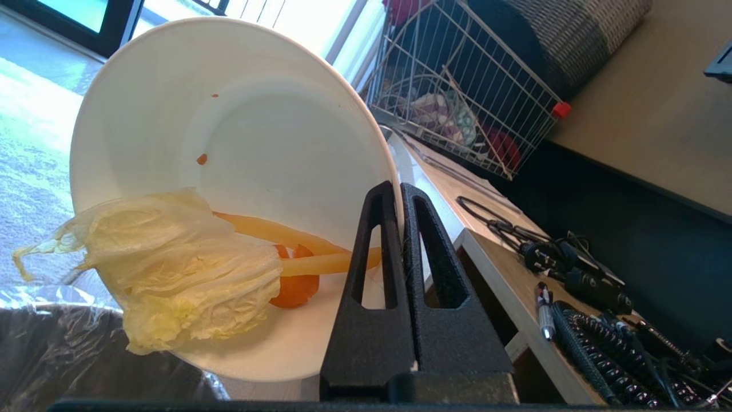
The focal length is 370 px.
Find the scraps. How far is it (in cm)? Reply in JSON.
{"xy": [183, 269], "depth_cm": 14.9}
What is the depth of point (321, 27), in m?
1.539
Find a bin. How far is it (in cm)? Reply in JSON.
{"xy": [69, 355], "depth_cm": 23.5}
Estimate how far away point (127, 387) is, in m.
0.253
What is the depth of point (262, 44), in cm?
11.8
